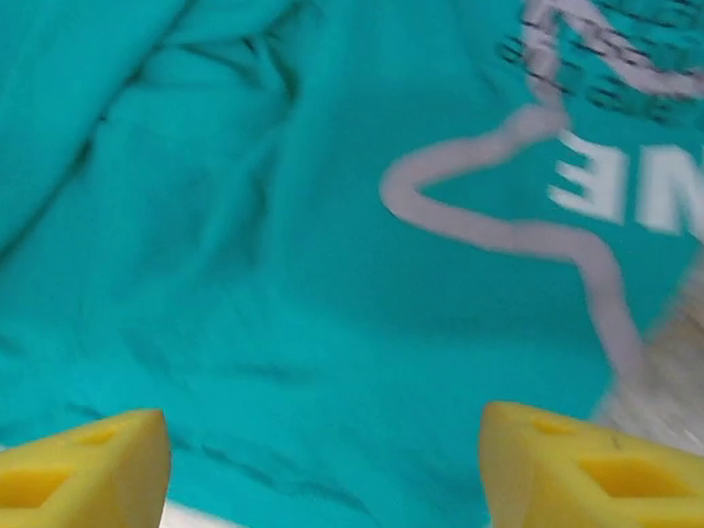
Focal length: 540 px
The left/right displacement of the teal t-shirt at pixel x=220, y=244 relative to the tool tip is 4.0 centimeters left.
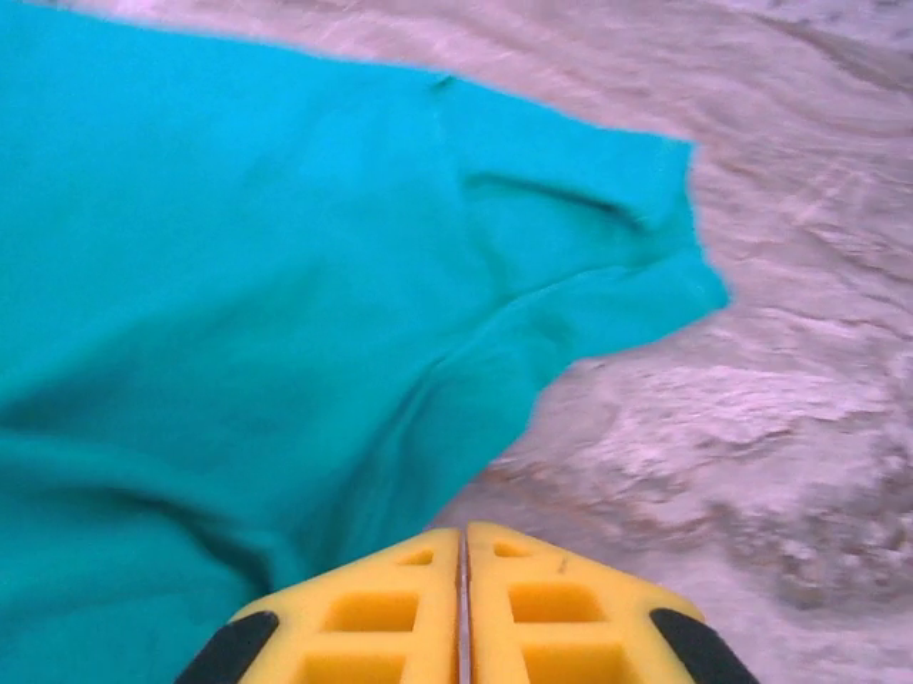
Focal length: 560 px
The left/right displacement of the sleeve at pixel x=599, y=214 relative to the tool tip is 6.8 centimeters right.
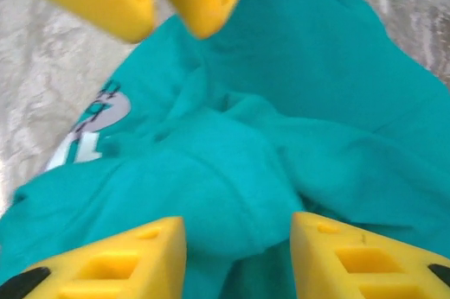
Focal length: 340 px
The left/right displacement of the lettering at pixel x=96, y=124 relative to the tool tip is 10.5 centimeters left.
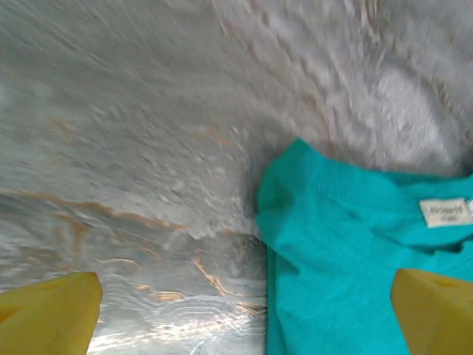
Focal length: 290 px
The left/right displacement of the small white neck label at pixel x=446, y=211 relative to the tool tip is 12.6 centimeters right.
